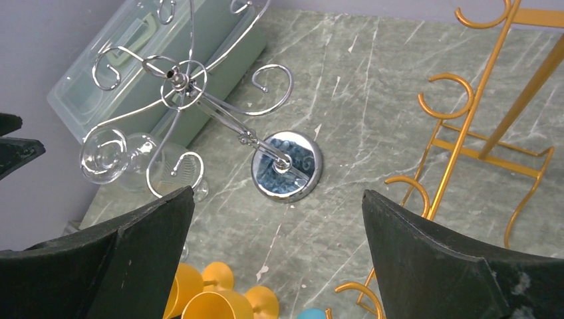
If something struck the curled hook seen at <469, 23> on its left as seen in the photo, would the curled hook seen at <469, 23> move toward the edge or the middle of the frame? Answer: the edge
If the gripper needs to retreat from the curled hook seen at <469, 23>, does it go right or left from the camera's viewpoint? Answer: left
